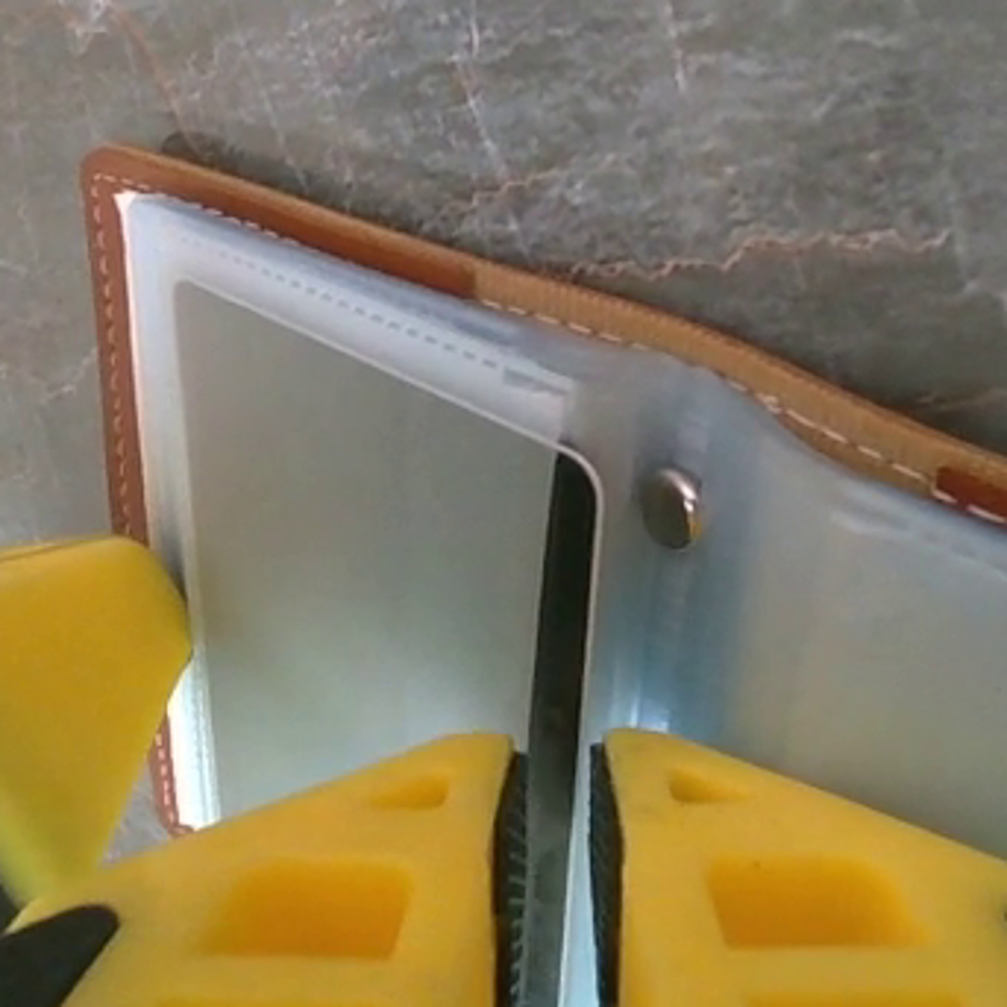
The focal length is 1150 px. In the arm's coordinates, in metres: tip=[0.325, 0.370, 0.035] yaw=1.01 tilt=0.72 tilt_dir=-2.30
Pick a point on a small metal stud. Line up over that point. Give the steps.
Small metal stud: pixel (679, 506)
Going straight down, the gripper lands at: (571, 770)
Offset right in the picture ≈ 0.009 m
Offset up in the picture ≈ 0.027 m
Picture right, in the arm's axes = (cos(yaw), sin(yaw)) = (cos(1.01), sin(1.01)) = (0.532, 0.847)
Picture up, in the arm's axes = (-sin(yaw), cos(yaw)) = (-0.847, 0.532)
Move = offset right × picture right + offset up × picture up = 0.009 × (0.532, 0.847) + 0.027 × (-0.847, 0.532) = (-0.018, 0.022) m
Target = tip + move = (0.325, 0.370) + (-0.018, 0.022) = (0.307, 0.392) m
Length of the move = √((-0.018)² + 0.022²) = 0.028 m
Lined up to begin with (within 0.02 m)? 0.028 ≥ 0.02, so no
